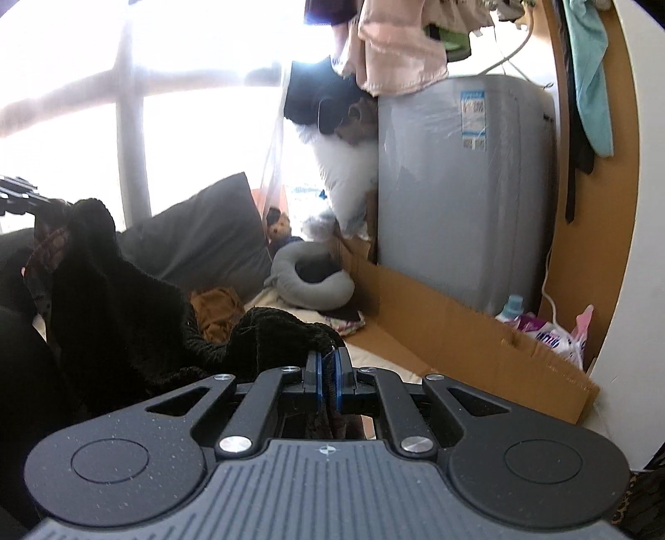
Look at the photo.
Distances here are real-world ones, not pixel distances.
Measure how far point (114,91) and point (445,328) are from each other. A rough figure will do. -> 132 centimeters
Is point (237,235) nearer the camera than point (445,328), or is it the reverse? -> point (445,328)
Is the separation between point (219,251) and the camera under 40 centimeters? (Y/N) -> N
